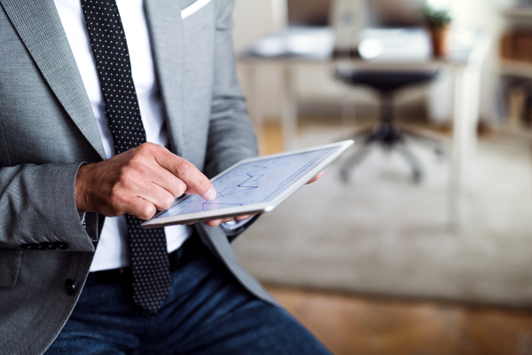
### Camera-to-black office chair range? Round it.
4.3 meters.

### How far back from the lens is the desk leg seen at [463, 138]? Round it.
3.4 meters.

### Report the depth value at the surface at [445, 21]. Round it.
3.3 meters.

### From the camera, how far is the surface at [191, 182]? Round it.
1.6 meters.

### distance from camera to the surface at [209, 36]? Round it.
1.9 meters.

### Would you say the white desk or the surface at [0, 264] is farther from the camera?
The white desk.

